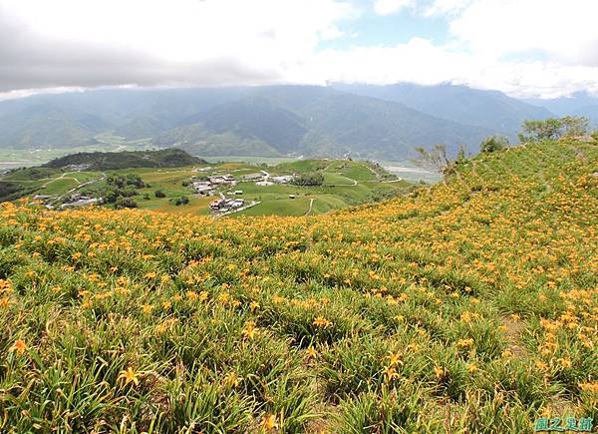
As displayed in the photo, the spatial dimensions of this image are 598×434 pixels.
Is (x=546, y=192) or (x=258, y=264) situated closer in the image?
(x=258, y=264)

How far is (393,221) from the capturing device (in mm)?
17250

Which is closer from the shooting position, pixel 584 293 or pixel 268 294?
pixel 268 294

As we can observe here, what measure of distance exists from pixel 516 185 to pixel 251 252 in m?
22.4

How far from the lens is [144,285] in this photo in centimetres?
606

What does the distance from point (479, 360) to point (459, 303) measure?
2662mm

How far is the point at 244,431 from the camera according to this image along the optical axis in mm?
3354

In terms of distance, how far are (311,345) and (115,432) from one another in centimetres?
267

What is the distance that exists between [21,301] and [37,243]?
315 centimetres

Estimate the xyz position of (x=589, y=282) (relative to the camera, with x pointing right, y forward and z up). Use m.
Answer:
(9.37, 10.11, -2.12)

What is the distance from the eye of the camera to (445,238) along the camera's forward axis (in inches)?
555

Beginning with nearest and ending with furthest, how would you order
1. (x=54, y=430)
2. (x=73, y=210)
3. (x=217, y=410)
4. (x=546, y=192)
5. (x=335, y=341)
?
(x=54, y=430) → (x=217, y=410) → (x=335, y=341) → (x=73, y=210) → (x=546, y=192)

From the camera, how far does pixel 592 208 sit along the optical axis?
18.0m

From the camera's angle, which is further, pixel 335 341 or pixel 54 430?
pixel 335 341

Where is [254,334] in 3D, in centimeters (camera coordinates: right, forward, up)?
(-65, 456, -171)

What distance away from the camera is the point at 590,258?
11875 mm

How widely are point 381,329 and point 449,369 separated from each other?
4.88 feet

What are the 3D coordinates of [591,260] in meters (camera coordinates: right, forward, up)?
(10.83, 11.60, -1.62)

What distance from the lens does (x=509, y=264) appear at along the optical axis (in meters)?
10.9

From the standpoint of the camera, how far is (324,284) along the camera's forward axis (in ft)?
26.1

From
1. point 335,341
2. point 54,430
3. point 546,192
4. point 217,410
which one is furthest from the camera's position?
point 546,192

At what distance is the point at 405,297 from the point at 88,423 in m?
5.94

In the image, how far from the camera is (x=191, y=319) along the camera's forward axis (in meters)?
5.02
